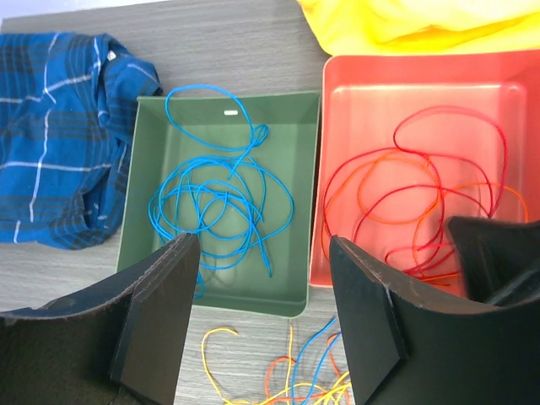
**which direction does the red tray near (369, 92) need to be dragged to reach the green tray near (245, 287), right or left?**
left

**To land on the green tray near (245, 287), should the red tray near (369, 92) move up or down on screen?**
down

